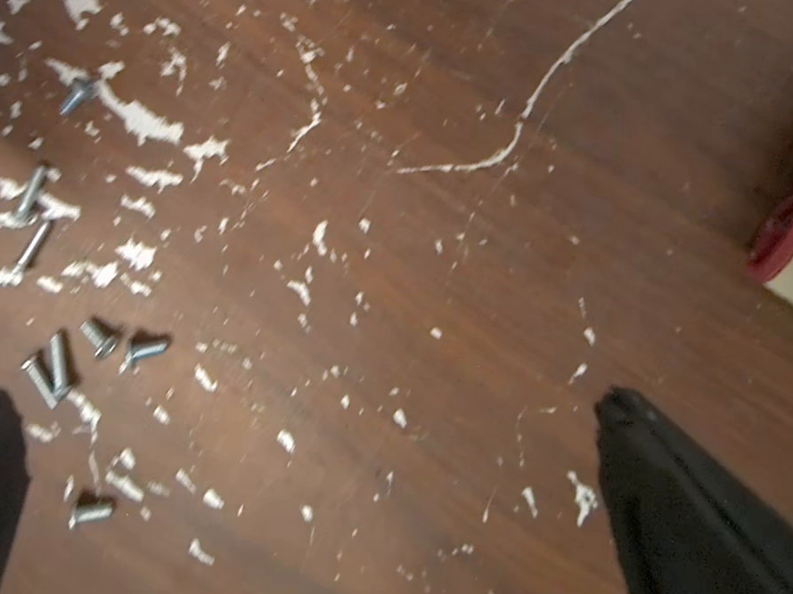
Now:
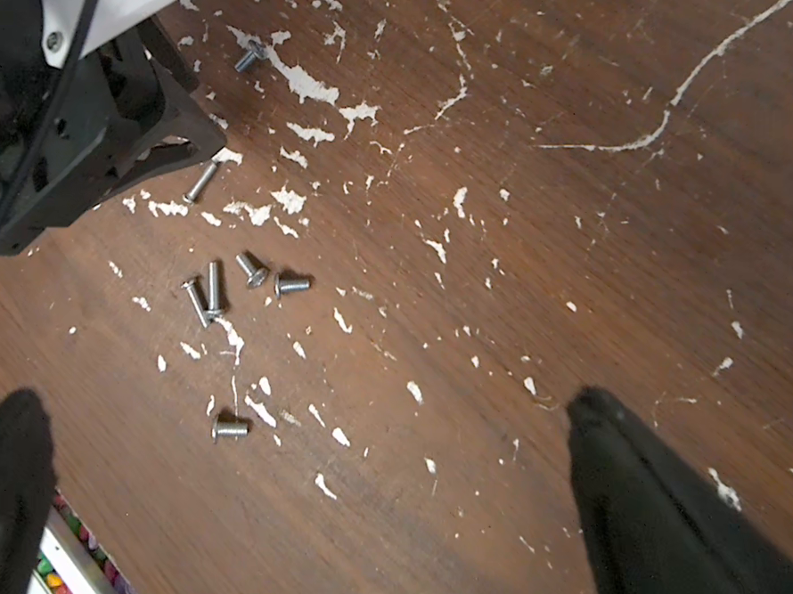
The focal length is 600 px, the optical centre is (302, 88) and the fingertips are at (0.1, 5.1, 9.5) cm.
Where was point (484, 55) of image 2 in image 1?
[335, 77]
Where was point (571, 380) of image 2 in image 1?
[438, 407]
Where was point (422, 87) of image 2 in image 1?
[273, 117]
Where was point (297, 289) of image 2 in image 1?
[153, 351]
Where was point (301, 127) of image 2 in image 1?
[144, 172]
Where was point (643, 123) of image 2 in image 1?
[497, 138]
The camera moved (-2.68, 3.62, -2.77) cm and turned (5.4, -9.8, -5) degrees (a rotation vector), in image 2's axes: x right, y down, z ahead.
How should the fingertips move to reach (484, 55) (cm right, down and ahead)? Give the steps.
Same point in image 1: (335, 77)
Lens distortion: small
With the camera's turn undone = (335, 77) rotated by (-5.4, 9.8, 5) degrees = (439, 142)
Parallax in y = 142 - 55 = 87 px
Pixels from centre = 142 - 88 = 54 px
Depth = (focal length * move down - pixels from centre * move ahead) / parallax = (600 * 3.62 - 54 * (-2.77)) / 87 = (2172 - (-149.58)) / 87 = 2321.58 / 87 = 26.7 cm
Right of the camera = (x - centre x) * depth / focal length = (484 - 302) * 26.7 / 600 = 8.1 cm
Down from the camera = (y - centre y) * depth / focal length = (55 - 88) * 26.7 / 600 = -1.5 cm
Offset = (right, down, depth) - fingertips = (8.1, -1.5, 26.7) - (0.1, 5.1, 9.5) = (8.0, -6.6, 17.2) cm
If I closed now, would that point be between the fingertips? no
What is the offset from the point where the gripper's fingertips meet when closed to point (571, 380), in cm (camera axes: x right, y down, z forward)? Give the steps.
Same point in image 1: (438, 407)
Lens distortion: small
With the camera's turn undone = (438, 407) rotated by (-5.4, 9.8, 5) degrees = (528, 521)
Parallax in y = 521 - 380 = 141 px
Pixels from centre = 521 - 88 = 433 px
Depth = (focal length * move down - pixels from centre * move ahead) / parallax = (600 * 3.62 - 433 * (-2.77)) / 141 = (2172 - (-1199.41)) / 141 = 3371.41 / 141 = 23.9 cm
Right of the camera ≈ 10.7 cm
Down from the camera ≈ 10.9 cm
Offset = (right, down, depth) - fingertips = (10.7, 10.9, 23.9) - (0.1, 5.1, 9.5) = (10.6, 5.8, 14.4) cm
If I closed now, would that point be between the fingertips? no
